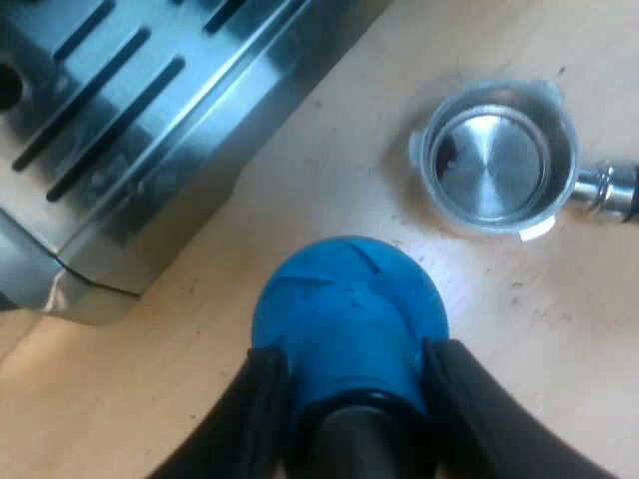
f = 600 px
Of pixel (387, 89) and pixel (563, 122), the one farther from the camera is pixel (387, 89).
From the lens, pixel (554, 369) is about 27 cm away.
Pixel (485, 275) is at a depth of 27 cm.
Depth-wise, of pixel (333, 294) and pixel (365, 343), the nearer is pixel (365, 343).
The distance from the camera to pixel (374, 144) is 27 cm.
